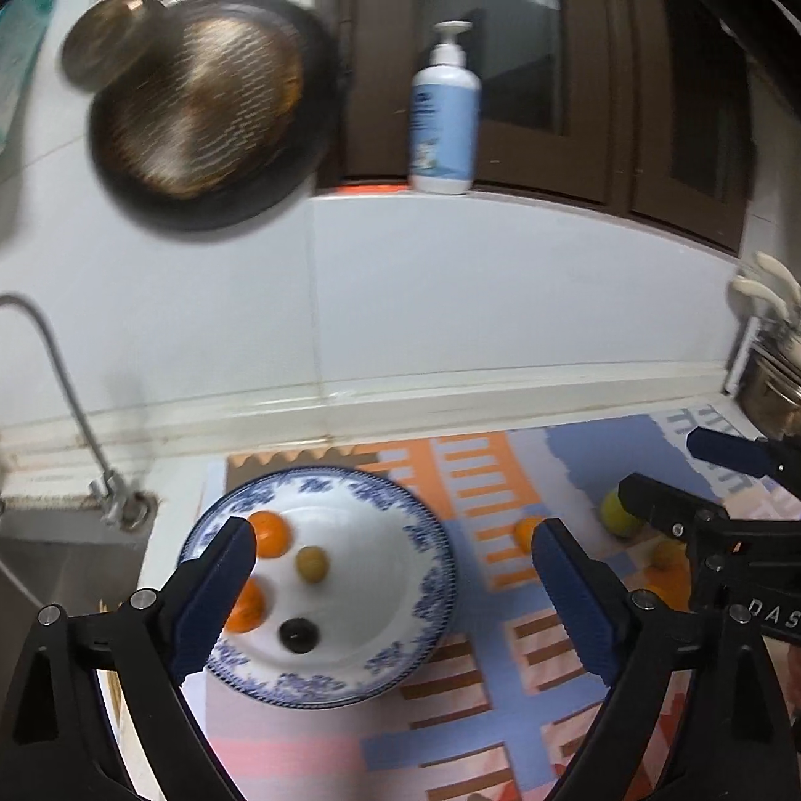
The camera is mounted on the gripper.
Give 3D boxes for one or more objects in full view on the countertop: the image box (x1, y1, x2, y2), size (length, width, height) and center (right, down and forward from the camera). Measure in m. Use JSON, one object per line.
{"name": "green fruit", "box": [295, 546, 330, 584], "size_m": [0.022, 0.021, 0.022], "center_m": [-0.064, 0.124, 0.253]}

